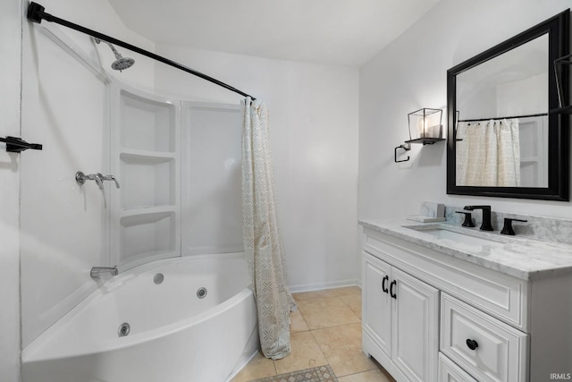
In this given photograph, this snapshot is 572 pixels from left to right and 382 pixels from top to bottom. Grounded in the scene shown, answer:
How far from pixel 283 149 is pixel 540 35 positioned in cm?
188

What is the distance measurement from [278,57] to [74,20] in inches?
64.2

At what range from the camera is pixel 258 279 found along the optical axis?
1673 mm

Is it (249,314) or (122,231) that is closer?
(249,314)

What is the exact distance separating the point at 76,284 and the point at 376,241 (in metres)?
1.78

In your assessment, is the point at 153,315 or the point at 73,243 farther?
the point at 153,315

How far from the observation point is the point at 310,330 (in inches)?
76.7

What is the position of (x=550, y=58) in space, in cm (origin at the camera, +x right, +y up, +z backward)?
(120, 60, -111)

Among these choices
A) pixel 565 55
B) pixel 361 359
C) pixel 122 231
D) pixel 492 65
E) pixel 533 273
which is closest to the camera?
pixel 533 273

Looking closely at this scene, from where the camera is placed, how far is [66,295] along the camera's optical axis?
51.5 inches

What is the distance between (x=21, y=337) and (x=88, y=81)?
1387 mm

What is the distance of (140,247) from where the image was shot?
83.1 inches

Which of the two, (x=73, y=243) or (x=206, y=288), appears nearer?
(x=73, y=243)

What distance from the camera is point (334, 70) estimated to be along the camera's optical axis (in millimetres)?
2666

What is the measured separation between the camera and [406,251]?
4.11 feet

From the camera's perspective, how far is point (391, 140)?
2232 mm

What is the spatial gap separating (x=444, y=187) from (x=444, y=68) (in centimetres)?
82

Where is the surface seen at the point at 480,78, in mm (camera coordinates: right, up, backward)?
(1136, 658, -1426)

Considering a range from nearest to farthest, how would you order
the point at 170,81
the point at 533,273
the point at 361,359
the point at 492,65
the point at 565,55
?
the point at 533,273 < the point at 565,55 < the point at 492,65 < the point at 361,359 < the point at 170,81

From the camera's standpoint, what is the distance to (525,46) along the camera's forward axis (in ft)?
3.97

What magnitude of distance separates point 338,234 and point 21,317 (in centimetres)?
240

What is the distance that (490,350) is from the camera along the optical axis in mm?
847

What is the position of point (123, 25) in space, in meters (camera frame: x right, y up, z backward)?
(-1.33, 1.36, -2.00)
